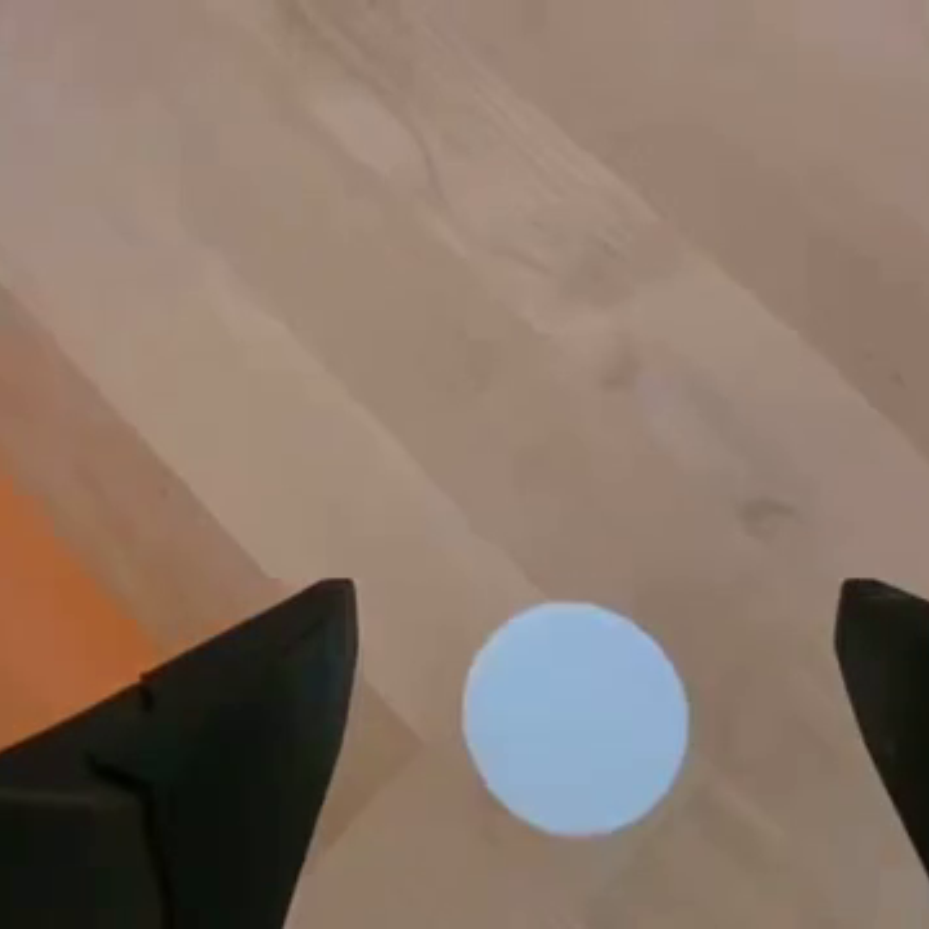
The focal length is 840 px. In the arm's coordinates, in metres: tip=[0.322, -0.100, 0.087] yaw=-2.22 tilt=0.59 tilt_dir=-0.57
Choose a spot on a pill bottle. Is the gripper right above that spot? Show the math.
Pill bottle: at (576, 716)
Spot straight below the gripper: (581, 638)
Gap right in the image ≈ -0.002 m
Gap up in the image ≈ -0.019 m
Image right, in the arm's axes = (cos(yaw), sin(yaw)) = (cos(-2.22), sin(-2.22)) = (-0.605, -0.797)
Image up, in the arm's axes = (-sin(yaw), cos(yaw)) = (0.797, -0.605)
Move = gap right × image right + gap up × image up = -0.002 × (-0.605, -0.797) + (-0.019) × (0.797, -0.605) = (-0.014, 0.013) m
Target = tip + move = (0.322, -0.100) + (-0.014, 0.013) = (0.308, -0.087) m
Length of the move = √((-0.014)² + 0.013²) = 0.019 m
Lined up (within 0.02 m)? 0.019 < 0.02, so yes
